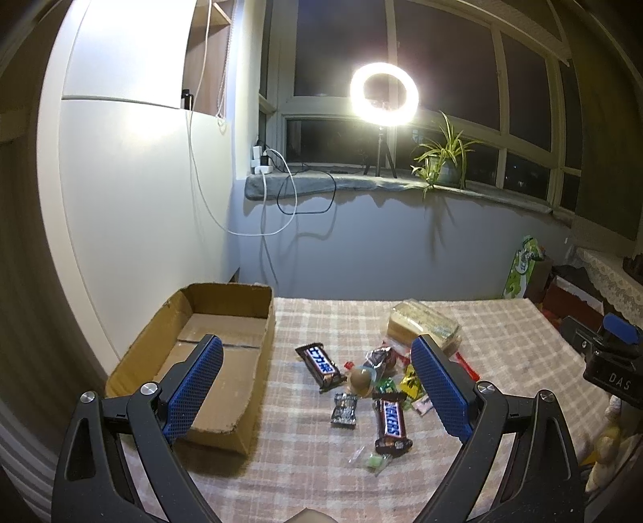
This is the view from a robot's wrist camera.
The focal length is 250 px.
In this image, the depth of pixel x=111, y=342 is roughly 259 mm.
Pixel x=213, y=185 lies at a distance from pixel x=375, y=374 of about 605 mm.
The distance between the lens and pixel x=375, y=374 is 279 mm.
